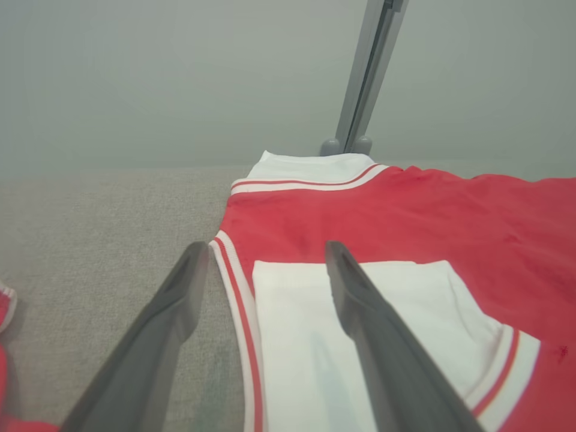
Can you estimate how far the grey post at [368, 72] is from the spot at pixel [4, 230]?
A) 94 inches B) 22 inches C) 46 inches D) 11 inches
Answer: B) 22 inches
Which is the far one, the spot at pixel [345, 199] or the grey post at [368, 72]?
A) the grey post at [368, 72] B) the spot at pixel [345, 199]
Answer: A) the grey post at [368, 72]
Estimate depth: the red shirt at [428, 240].
A) 15 inches B) 9 inches C) 5 inches
Answer: B) 9 inches
How far does the camera sit from the spot at pixel [147, 150]?
A) 10 inches B) 46 inches C) 22 inches D) 5 inches
Answer: C) 22 inches
what depth is the spot at pixel [212, 37] at
A) 5 inches B) 18 inches C) 3 inches D) 10 inches
Answer: B) 18 inches
Depth-wise, the spot at pixel [4, 230] or the spot at pixel [107, 159]: which comes first?
A) the spot at pixel [4, 230] B) the spot at pixel [107, 159]
Answer: A) the spot at pixel [4, 230]
